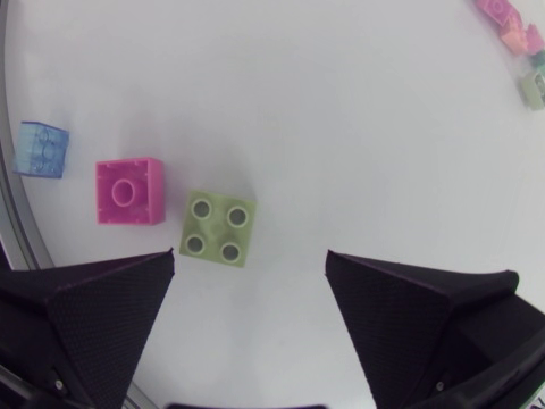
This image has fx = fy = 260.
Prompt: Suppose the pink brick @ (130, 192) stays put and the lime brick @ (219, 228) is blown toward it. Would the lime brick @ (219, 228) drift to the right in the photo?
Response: no

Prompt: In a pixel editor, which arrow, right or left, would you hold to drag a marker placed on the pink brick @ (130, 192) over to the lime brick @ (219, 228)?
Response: right

